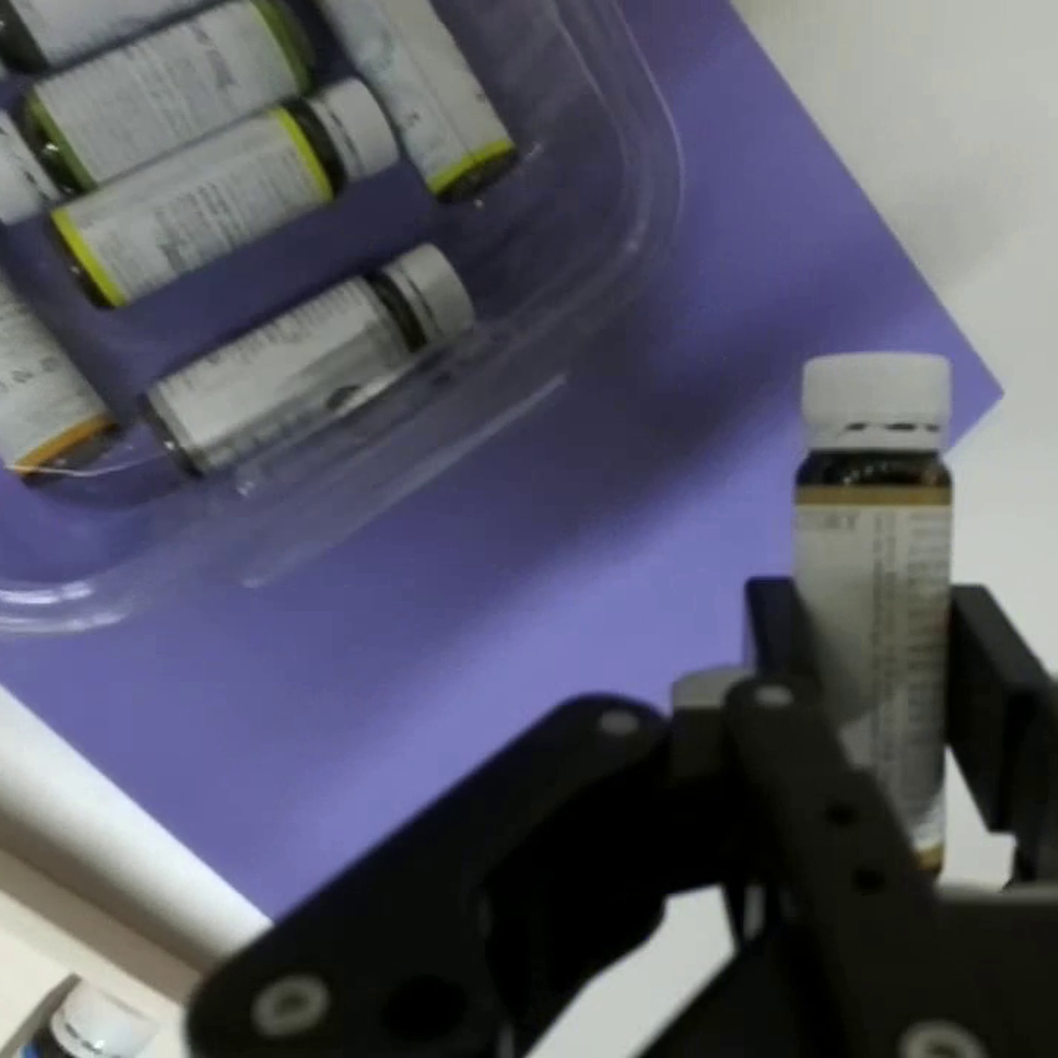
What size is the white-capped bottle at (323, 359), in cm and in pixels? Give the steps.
Physical span ≈ 7.8 cm
Edge pixels: (165, 445), (464, 285)
Apparent span = √((464 - 165)² + (445 - 285)²) = 339 px
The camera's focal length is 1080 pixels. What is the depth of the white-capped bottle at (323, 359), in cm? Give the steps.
Distance = focal length · physical span / apparent span = 1080 · 7.8 / 339 = 24.8 cm
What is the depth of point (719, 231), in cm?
30.9
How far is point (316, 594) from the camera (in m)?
0.279
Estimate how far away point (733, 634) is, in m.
0.320
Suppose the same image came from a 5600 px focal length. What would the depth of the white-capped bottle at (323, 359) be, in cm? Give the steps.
Distance = focal length · physical span / apparent span = 5600 · 7.8 / 339 = 128.8 cm
